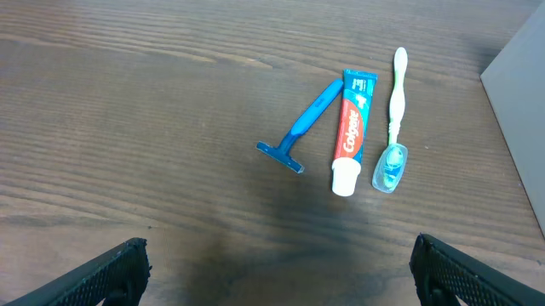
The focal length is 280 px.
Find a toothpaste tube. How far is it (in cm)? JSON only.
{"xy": [360, 81], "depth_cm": 27.1}
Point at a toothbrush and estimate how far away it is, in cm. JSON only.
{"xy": [400, 58], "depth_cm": 29.8}
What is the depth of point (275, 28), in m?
0.33
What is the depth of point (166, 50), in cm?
30.4
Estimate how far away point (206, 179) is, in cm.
22.0
